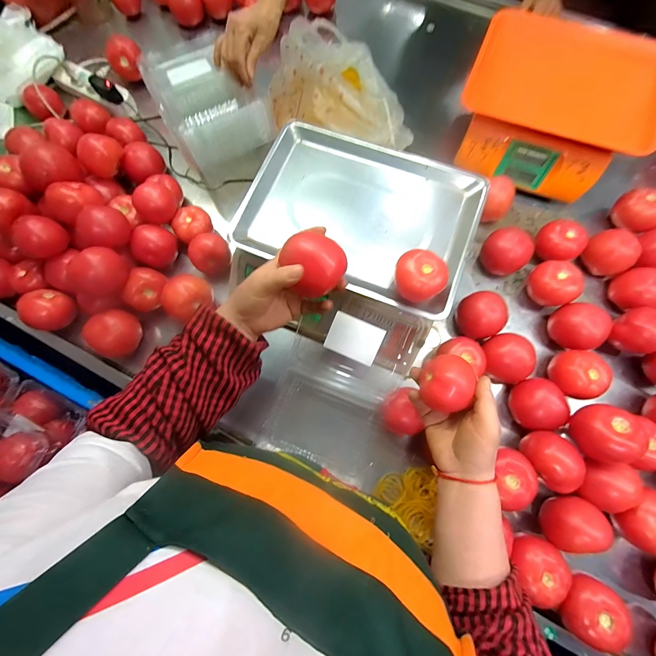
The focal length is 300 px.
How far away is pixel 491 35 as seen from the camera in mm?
516

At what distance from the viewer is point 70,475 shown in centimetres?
25.1

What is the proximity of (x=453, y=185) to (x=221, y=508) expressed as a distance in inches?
19.97

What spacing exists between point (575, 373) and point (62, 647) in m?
0.582

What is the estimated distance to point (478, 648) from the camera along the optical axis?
26.8 cm

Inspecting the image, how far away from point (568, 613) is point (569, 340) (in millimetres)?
362

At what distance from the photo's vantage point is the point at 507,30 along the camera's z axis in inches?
20.42

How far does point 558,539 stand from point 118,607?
0.489m

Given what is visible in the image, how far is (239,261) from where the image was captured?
1.578ft

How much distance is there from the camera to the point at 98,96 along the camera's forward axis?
0.635 meters

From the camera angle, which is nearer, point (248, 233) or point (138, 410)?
point (138, 410)

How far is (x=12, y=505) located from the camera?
213 mm

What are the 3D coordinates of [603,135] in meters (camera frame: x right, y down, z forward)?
(0.434, -0.302, 0.472)

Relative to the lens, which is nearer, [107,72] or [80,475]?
[80,475]

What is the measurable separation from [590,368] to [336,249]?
417mm

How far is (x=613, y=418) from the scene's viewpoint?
390mm

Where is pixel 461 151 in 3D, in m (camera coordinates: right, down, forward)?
(0.243, -0.323, 0.549)

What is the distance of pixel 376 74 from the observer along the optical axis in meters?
0.622

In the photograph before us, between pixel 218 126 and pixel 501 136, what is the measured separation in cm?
47.9

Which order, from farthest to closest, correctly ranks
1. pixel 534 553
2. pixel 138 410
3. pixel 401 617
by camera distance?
pixel 534 553
pixel 138 410
pixel 401 617

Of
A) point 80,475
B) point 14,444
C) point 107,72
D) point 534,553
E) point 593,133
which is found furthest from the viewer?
point 107,72

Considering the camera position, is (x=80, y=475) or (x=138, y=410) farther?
(x=138, y=410)

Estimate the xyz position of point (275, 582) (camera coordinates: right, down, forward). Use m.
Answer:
(-0.036, 0.172, 0.203)
